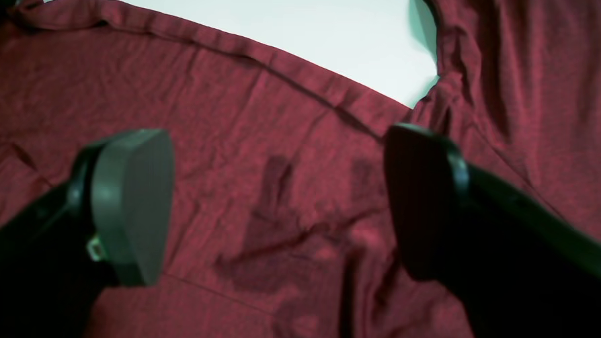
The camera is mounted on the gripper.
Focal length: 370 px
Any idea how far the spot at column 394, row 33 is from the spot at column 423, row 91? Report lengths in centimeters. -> 5.2
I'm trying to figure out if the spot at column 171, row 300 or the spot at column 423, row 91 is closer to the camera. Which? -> spot at column 171, row 300
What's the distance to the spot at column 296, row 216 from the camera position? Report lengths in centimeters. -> 25.1
